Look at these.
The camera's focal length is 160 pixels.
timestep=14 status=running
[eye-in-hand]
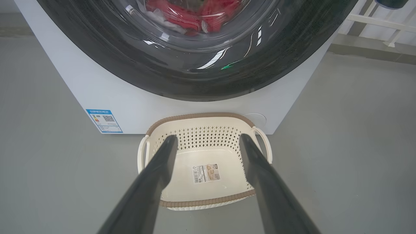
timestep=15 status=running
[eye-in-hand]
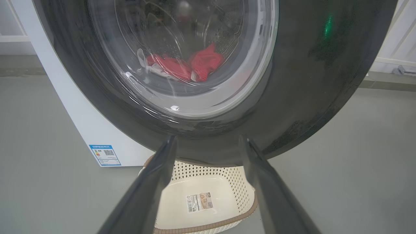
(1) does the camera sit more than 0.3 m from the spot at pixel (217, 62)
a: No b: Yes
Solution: b
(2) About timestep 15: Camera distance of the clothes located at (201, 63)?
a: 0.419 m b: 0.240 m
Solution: a
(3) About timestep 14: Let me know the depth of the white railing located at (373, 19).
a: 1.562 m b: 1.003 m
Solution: b
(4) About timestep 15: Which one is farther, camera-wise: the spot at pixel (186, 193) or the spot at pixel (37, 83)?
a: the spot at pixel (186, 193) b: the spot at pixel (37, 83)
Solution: b
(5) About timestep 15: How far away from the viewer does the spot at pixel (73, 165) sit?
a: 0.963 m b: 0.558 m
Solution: b
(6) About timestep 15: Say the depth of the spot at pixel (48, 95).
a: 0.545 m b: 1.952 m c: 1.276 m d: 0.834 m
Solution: d
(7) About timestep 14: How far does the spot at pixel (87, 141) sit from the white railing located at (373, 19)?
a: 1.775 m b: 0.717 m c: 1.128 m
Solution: a
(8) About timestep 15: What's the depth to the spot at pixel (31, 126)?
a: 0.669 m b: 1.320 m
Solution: a
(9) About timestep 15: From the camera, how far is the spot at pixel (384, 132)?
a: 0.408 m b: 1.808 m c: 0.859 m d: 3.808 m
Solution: c
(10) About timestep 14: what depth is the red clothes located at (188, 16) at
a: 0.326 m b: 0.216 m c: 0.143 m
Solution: a
